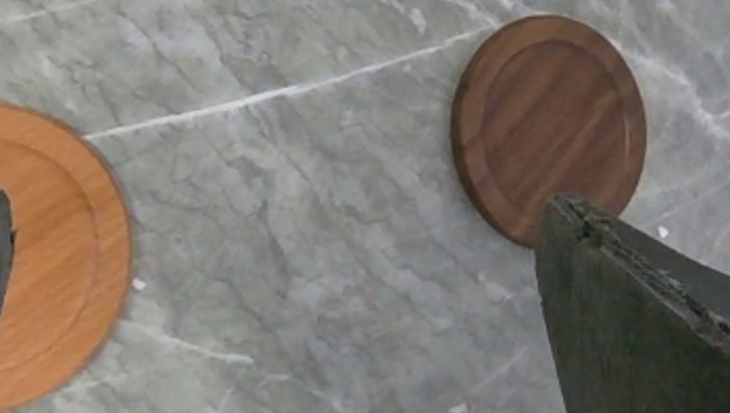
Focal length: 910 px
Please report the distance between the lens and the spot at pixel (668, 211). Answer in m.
I'd estimate 0.386 meters.
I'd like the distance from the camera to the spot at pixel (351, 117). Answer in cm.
That's 31.8 centimeters.
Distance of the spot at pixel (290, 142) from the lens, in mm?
About 308 millimeters.
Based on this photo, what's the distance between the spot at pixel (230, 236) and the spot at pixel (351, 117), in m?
0.060 meters
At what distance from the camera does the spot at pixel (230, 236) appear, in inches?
The depth is 11.8 inches.
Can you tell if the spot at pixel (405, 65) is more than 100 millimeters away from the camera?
Yep
